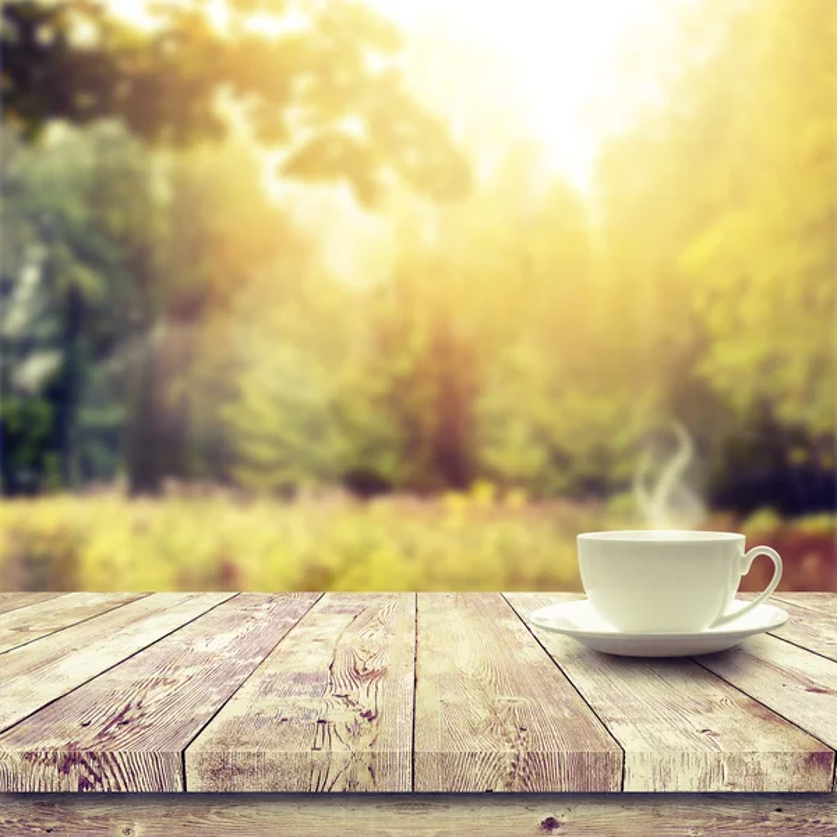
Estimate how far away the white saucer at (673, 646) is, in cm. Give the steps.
Edges: (528, 620), (784, 623)
Actual size ≈ 17.6 cm
Apparent size = √((784 - 528)² + (623 - 620)²) = 256 px
Focal length ≈ 960 px
Distance from the camera = focal length · actual size / apparent size = 960 · 17.6 / 256 = 66.0 cm
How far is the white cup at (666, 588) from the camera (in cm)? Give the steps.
Edges: (579, 575), (782, 575)
Actual size ≈ 13.7 cm
Apparent size = 782 - 579 = 203 px
Distance from the camera = focal length · actual size / apparent size = 960 · 13.7 / 203 = 64.8 cm
